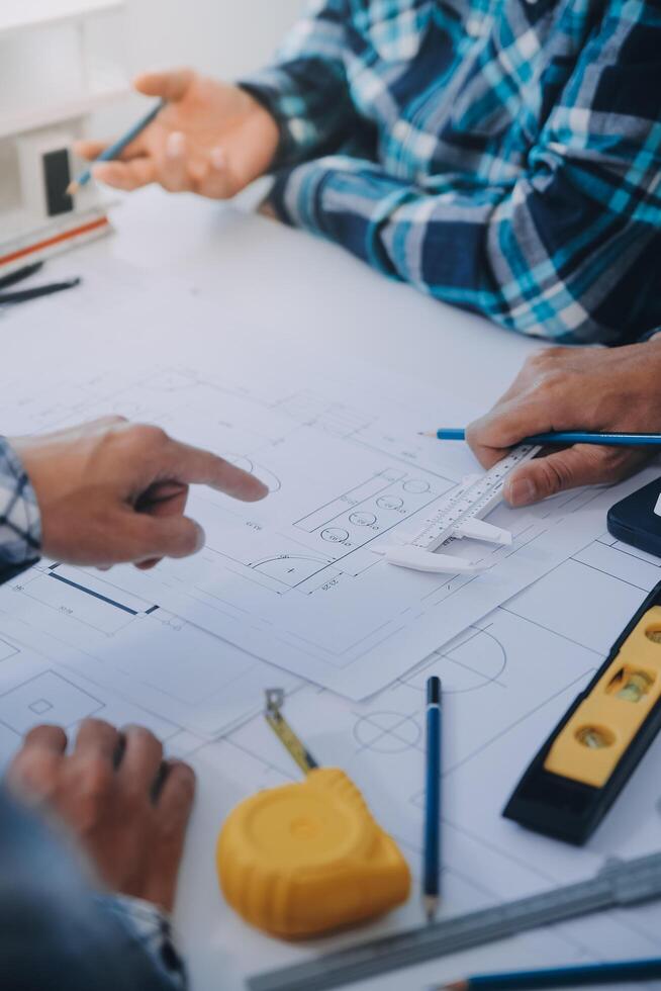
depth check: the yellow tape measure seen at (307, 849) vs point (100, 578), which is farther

point (100, 578)

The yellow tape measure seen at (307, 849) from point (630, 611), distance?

Looks like 25cm.

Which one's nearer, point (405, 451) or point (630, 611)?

Point (630, 611) is closer to the camera.

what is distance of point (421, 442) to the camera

Roughly 105cm from the viewpoint.

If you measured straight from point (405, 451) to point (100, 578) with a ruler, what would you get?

Just about 22cm.

